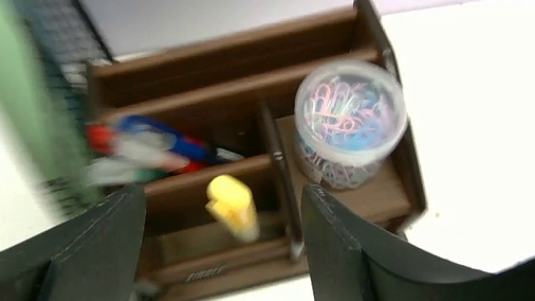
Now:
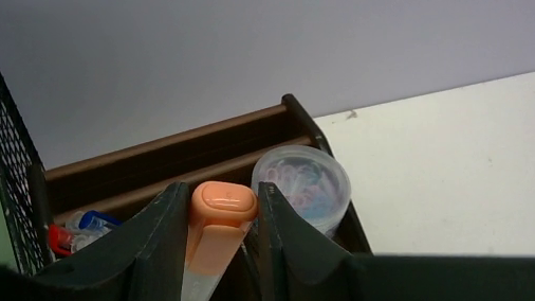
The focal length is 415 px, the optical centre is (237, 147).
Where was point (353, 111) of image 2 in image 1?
[461, 5]
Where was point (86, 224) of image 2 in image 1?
[126, 127]
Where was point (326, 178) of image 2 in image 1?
[383, 102]
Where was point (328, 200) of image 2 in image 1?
[381, 127]
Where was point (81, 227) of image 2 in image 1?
[122, 129]
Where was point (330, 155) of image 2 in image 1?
[394, 75]
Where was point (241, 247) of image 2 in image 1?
[280, 163]
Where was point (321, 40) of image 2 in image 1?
out of view
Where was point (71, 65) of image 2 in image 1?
out of view
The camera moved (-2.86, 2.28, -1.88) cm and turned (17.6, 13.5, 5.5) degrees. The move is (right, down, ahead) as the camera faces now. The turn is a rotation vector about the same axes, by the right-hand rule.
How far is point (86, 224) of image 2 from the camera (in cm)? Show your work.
Same point in image 1: (126, 127)
Lens distortion: small
With the camera's turn undone = (126, 127) rotated by (-17.6, -13.5, -5.5) degrees = (9, 280)
Parallax in x = 9 - 86 = -77 px
Pixels from centre = 9 - 237 = -228 px
Depth = (focal length × move right - pixels from centre × move ahead) / parallax = (415 × (-2.86) - (-228) × (-1.88)) / (-77) = (-1186.9 - 428.64) / (-77) = -1615.54 / (-77) = 21.0 cm
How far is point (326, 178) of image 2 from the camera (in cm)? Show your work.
Same point in image 1: (383, 102)
Lens distortion: small
With the camera's turn undone = (383, 102) rotated by (-17.6, -13.5, -5.5) degrees = (281, 221)
Parallax in x = 281 - 326 = -45 px
Pixels from centre = 281 - 237 = 44 px
Depth = (focal length × move right - pixels from centre × move ahead) / parallax = (415 × (-2.86) - 44 × (-1.88)) / (-45) = (-1186.9 - (-82.72)) / (-45) = -1104.18 / (-45) = 24.5 cm
